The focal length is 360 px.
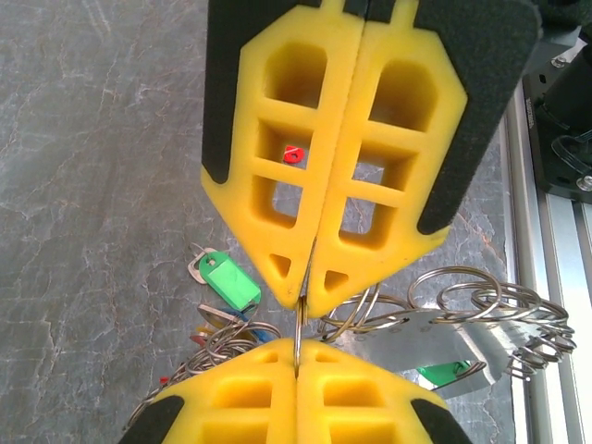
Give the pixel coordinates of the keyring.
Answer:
[468, 314]

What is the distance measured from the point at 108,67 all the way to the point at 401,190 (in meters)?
0.37

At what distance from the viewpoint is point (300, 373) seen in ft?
0.24

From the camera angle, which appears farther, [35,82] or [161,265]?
[35,82]

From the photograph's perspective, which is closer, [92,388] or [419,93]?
[419,93]

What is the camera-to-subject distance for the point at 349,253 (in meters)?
0.07

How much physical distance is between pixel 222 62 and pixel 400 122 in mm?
37

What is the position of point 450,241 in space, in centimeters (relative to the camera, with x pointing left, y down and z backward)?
(-12.1, 1.4, -27.5)

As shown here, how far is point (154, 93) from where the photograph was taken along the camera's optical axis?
1.091 ft

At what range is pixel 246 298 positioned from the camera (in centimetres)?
23.3

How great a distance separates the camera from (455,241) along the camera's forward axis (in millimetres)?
275

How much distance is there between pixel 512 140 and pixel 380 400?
35.5 centimetres

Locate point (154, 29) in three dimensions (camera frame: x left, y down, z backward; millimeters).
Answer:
(147, -208, -387)

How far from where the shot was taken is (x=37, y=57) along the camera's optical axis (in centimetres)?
34.5

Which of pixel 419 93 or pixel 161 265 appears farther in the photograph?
pixel 161 265

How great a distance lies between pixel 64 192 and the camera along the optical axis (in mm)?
267

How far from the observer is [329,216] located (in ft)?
0.24

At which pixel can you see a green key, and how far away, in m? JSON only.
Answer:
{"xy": [227, 281], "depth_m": 0.237}
